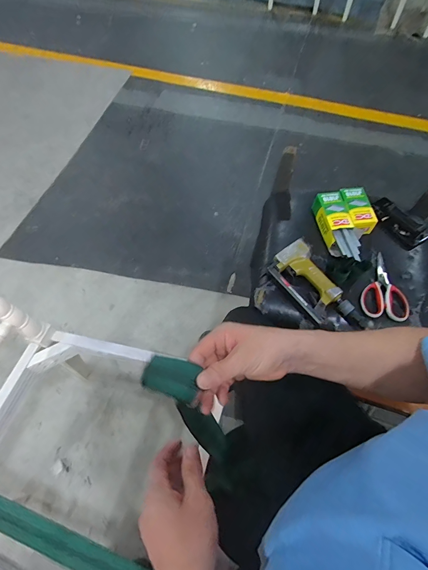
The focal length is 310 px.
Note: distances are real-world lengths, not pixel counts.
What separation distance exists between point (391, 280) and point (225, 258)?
2.370 feet

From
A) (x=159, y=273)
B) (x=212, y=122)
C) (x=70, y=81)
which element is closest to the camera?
(x=159, y=273)

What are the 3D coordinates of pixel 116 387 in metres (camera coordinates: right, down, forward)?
(-0.364, 0.381, 1.170)

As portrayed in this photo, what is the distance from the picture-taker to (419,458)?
0.840 feet

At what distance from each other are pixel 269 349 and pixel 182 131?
171.0 centimetres

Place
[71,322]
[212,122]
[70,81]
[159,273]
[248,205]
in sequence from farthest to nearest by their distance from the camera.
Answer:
[70,81]
[212,122]
[248,205]
[159,273]
[71,322]

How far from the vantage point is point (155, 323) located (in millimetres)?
1200

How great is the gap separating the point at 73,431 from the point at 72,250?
0.875 m

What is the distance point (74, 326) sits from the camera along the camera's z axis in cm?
121.3

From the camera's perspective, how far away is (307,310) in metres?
0.699

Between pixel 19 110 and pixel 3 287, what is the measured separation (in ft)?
4.309

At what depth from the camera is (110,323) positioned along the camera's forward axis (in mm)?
1241

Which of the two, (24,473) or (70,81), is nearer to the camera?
(24,473)

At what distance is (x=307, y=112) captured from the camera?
5.999ft

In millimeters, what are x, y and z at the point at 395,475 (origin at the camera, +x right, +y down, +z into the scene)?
(154, 161, 266)

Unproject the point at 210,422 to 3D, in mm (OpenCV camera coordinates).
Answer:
(-6, 224, 512)

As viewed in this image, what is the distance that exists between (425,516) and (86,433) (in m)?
1.034

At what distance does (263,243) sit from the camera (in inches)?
35.25

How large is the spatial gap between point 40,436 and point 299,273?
950 mm

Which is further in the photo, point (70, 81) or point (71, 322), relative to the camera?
point (70, 81)

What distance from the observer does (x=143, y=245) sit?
1419 mm

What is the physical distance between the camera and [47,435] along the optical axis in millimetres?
1008
